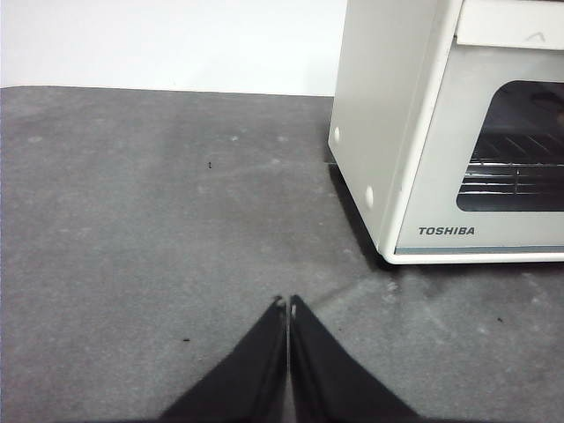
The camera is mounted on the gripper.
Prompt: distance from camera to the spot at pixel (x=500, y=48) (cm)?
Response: 21.0cm

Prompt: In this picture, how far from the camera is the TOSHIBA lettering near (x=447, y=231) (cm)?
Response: 27.8cm

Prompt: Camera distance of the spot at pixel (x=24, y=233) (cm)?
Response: 32.6cm

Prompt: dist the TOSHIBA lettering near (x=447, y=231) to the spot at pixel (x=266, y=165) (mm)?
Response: 236mm

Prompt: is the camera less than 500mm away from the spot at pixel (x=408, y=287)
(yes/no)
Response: yes

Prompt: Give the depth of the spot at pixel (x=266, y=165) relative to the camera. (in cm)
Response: 46.0cm

